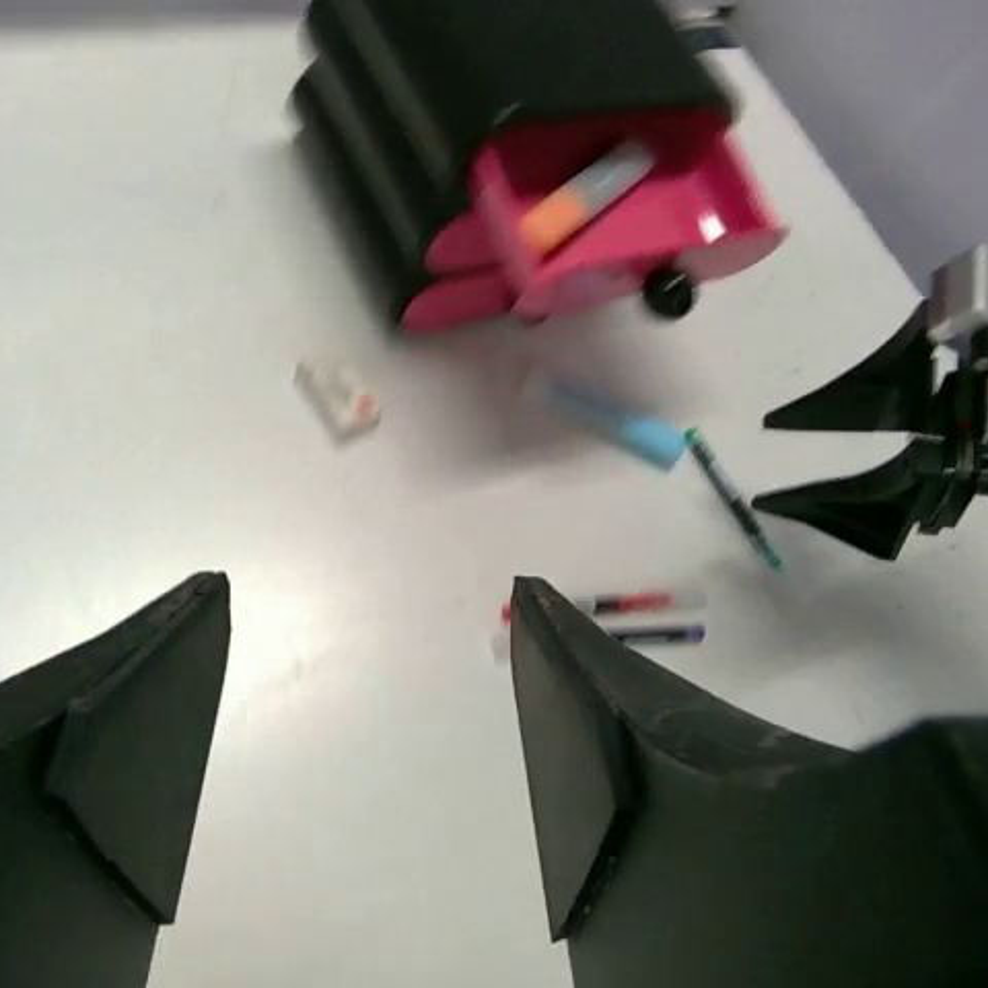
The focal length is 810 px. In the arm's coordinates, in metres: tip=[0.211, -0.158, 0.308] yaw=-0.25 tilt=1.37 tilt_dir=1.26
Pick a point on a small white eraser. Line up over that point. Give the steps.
Small white eraser: pixel (336, 390)
Where the gripper would land: (222, 798)
Error right in the picture ≈ 0.041 m
Error up in the picture ≈ 0.238 m
Picture right, in the arm's axes = (cos(yaw), sin(yaw)) = (cos(-0.25), sin(-0.25)) = (0.969, -0.247)
Picture up, in the arm's axes = (-sin(yaw), cos(yaw)) = (0.247, 0.969)
Move = error right * picture right + error up * picture up = 0.041 * (0.969, -0.247) + 0.238 * (0.247, 0.969) = (0.099, 0.220) m
New position = tip + move = (0.211, -0.158) + (0.099, 0.220) = (0.310, 0.062) m
Length of the move = sqrt(0.099^2 + 0.220^2) = 0.241 m
Lined up already (within 0.02 m)? 0.241 >= 0.02, so no
